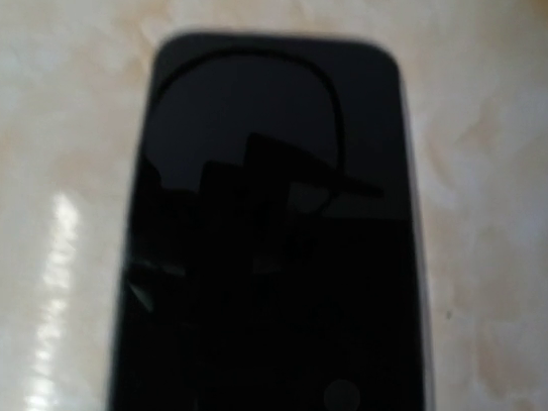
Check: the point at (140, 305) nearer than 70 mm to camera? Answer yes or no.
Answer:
no
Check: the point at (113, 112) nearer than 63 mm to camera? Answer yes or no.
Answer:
no
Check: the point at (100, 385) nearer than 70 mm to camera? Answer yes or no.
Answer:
no
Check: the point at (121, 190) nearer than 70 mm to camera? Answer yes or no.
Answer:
no
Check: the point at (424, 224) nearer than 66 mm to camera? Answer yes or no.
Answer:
no
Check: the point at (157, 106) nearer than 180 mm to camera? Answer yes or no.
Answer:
yes
